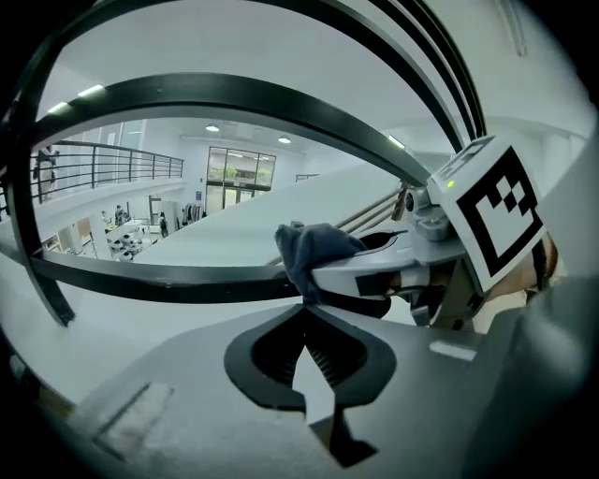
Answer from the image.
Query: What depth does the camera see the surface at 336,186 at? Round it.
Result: Looks like 176 cm.
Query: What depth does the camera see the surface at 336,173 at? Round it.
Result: Looks like 171 cm.
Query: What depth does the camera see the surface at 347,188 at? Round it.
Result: Looks like 183 cm.
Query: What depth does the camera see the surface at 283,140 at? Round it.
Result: Looks like 510 cm.
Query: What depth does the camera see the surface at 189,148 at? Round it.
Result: Looks like 494 cm.
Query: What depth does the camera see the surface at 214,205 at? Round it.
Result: Looks like 670 cm.
